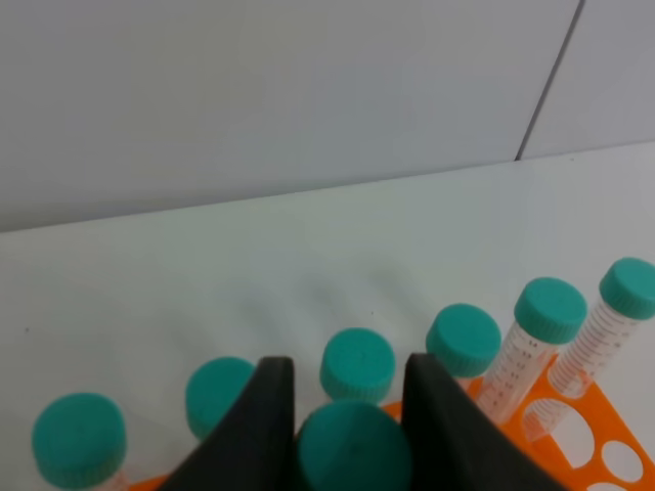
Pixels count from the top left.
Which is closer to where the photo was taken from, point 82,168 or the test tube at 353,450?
The test tube at 353,450
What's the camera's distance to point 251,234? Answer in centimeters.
Around 40.5 cm
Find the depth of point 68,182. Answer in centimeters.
Around 38.1 cm
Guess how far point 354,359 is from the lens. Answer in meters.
Around 0.183 m
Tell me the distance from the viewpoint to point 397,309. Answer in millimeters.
Around 373 mm
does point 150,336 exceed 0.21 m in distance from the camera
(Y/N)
Y
